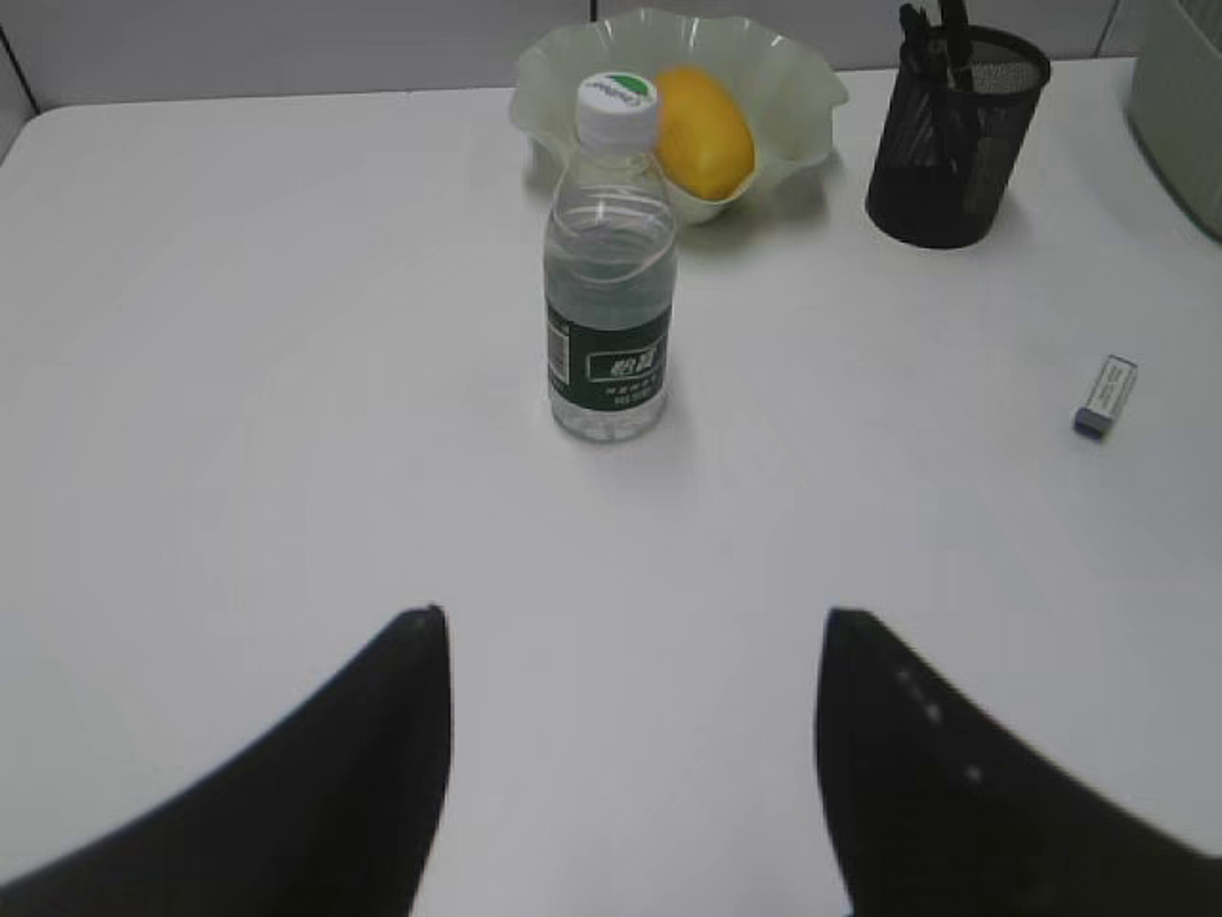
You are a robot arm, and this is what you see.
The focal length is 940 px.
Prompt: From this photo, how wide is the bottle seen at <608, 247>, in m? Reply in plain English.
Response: To grasp the bottle seen at <608, 247>, the gripper must open about 0.055 meters.

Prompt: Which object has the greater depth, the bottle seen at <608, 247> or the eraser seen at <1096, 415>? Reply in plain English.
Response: Ranking the bottle seen at <608, 247> and the eraser seen at <1096, 415> by depth, the farther comes out as the eraser.

